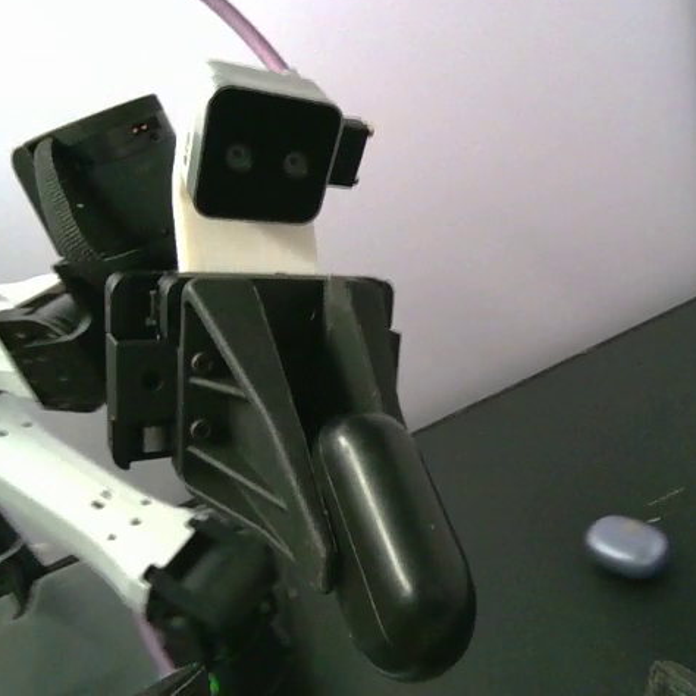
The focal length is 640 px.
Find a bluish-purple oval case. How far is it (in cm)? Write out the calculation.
Position in the image: (627, 545)
Edge pixels: (587, 533), (667, 560)
Span in the image = sqrt((667 - 587)^2 + (560 - 533)^2) = 84 px
True span ≈ 6.3 cm
Depth = focal length * true span / span in the image = 640 * 6.3 / 84 = 48.0 cm
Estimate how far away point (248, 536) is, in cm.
47.5
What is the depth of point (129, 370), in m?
0.19
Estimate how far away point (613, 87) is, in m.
0.77
